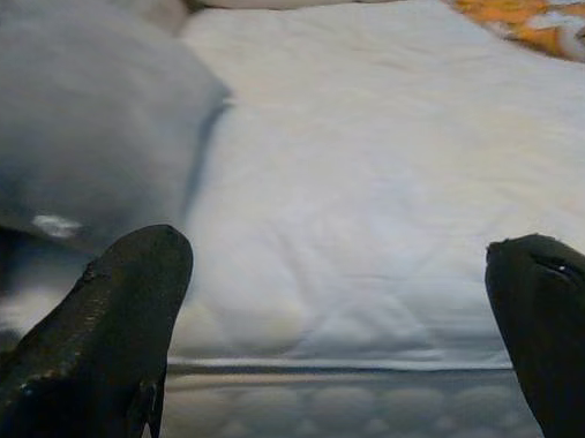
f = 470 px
viewer distance to the point at [549, 205] = 48.9 cm
3D dist the point at [253, 307] to the point at [549, 205] = 32.7 cm
the point at [186, 391] depth from viewpoint = 42.4 cm
the point at [419, 72] distance to camera = 82.9 cm
